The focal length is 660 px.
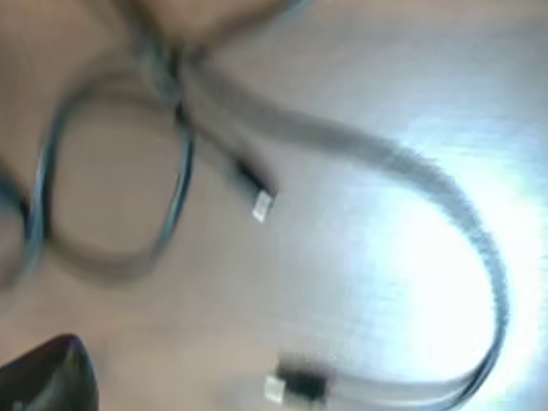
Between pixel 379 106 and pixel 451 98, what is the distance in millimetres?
33

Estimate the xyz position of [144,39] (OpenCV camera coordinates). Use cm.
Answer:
(-6.0, -7.9, 32.3)

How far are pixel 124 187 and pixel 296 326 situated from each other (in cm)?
11.9

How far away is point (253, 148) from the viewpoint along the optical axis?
0.321 meters

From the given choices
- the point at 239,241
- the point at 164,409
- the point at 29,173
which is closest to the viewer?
the point at 239,241

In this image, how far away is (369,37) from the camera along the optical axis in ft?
0.872

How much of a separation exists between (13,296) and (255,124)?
241 mm

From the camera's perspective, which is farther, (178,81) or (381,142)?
(178,81)

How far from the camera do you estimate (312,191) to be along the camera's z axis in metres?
0.316

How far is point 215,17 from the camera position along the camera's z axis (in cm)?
29.8

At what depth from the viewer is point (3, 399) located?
0.084m

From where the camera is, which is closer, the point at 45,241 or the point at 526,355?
the point at 526,355

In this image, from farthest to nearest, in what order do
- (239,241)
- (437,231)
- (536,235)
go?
(239,241) > (437,231) > (536,235)

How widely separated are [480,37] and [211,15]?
0.123 metres

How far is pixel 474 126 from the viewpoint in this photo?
0.261 m

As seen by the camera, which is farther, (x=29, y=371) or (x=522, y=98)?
(x=522, y=98)

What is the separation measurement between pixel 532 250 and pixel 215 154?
0.522ft

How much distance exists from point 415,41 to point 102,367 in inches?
12.24

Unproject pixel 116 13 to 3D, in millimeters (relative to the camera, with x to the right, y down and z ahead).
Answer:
(-73, -92, 324)

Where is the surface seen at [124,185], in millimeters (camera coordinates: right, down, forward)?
(-78, -12, 374)

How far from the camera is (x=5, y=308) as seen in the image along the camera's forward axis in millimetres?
480

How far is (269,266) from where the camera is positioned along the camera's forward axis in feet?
1.151

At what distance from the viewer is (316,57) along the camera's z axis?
282 millimetres
